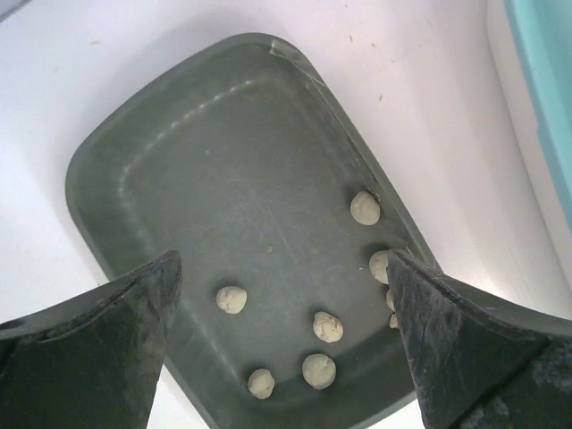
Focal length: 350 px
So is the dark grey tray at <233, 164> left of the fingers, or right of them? Left
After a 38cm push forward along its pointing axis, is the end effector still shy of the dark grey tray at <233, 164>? Nope
